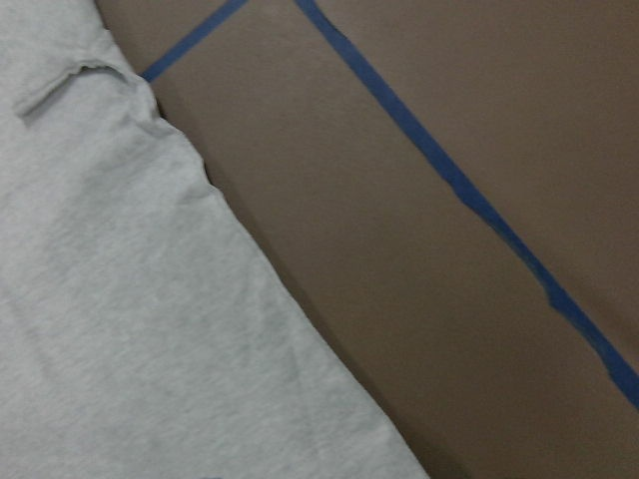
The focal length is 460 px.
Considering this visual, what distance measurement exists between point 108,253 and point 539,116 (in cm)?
25.5

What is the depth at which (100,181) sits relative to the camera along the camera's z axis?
28.7cm

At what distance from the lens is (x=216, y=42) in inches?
11.48

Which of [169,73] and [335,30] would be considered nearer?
[335,30]

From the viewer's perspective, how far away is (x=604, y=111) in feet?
0.753

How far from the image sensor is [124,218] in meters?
0.281

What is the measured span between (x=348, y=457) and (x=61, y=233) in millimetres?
218

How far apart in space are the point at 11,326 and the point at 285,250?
18.2 centimetres

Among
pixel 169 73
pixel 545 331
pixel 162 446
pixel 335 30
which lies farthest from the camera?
pixel 169 73

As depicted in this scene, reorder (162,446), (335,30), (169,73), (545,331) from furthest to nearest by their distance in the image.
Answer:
(169,73), (335,30), (162,446), (545,331)

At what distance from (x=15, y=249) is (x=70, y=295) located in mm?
54

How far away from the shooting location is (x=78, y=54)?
30.1 centimetres

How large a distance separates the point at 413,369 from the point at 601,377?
0.277 feet

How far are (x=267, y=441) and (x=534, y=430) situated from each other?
0.426ft

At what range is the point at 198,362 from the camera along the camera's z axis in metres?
0.255

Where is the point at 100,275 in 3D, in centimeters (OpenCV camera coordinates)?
(-13.3, 2.3, 27.8)

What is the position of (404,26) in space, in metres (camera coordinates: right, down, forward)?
(0.048, -0.121, 0.263)

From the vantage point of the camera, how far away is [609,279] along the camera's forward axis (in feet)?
0.710

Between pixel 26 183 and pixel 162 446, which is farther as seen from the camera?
pixel 26 183

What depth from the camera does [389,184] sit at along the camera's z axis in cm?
24.9

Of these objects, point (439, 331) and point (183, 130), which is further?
point (183, 130)

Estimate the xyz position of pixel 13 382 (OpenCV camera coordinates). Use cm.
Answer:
(-18.7, 8.8, 27.9)

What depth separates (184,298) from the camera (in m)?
0.263
